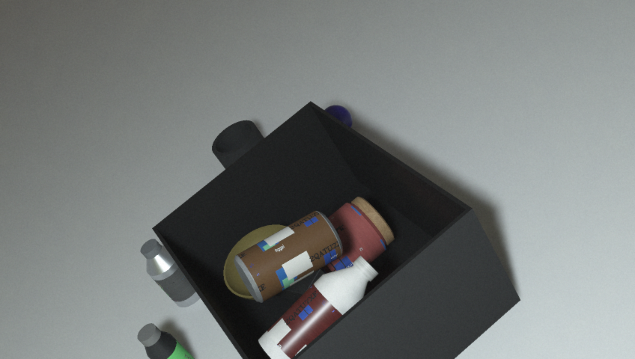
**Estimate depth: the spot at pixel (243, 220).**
approx. 1.26 m

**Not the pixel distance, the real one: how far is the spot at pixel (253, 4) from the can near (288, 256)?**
approx. 1.17 m

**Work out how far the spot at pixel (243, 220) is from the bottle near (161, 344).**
approx. 0.23 m

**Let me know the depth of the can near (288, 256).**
approx. 0.99 m

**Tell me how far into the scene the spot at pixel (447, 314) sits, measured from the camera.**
approx. 0.96 m

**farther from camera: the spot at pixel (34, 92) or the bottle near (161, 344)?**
the spot at pixel (34, 92)

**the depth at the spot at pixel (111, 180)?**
approx. 1.73 m

